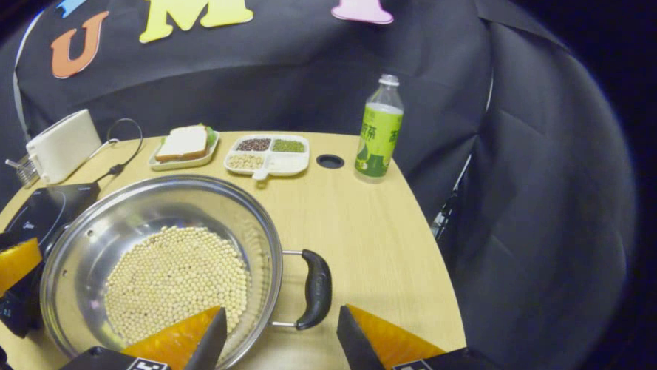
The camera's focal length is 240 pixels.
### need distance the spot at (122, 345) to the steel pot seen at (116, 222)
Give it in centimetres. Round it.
19

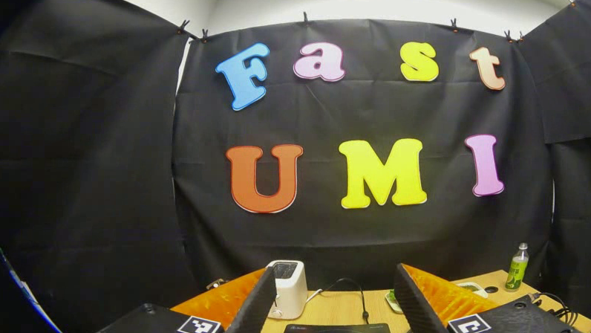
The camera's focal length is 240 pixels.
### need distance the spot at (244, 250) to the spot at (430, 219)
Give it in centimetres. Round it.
76

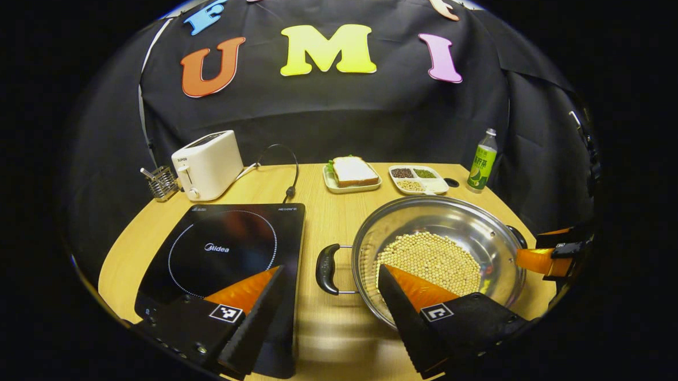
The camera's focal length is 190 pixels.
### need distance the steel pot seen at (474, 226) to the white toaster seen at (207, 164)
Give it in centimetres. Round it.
59

